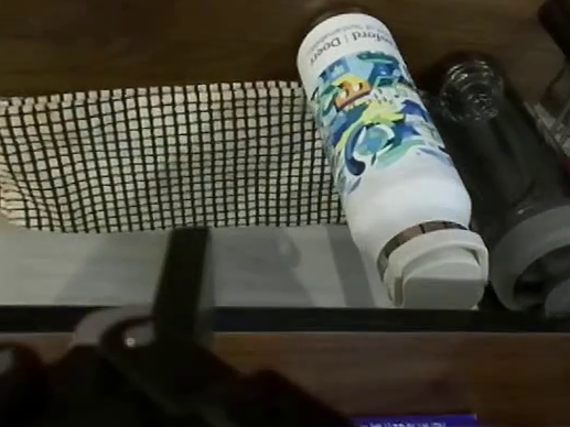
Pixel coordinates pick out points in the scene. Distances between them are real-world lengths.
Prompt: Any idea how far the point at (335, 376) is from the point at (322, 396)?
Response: 1.6 cm

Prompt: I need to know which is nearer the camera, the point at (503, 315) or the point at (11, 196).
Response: the point at (503, 315)

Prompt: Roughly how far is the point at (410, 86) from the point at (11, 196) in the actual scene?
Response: 33.1 cm

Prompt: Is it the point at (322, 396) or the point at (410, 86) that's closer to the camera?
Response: the point at (322, 396)

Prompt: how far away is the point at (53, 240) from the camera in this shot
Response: 79.9 cm

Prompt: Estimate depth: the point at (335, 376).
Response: 32.8 cm

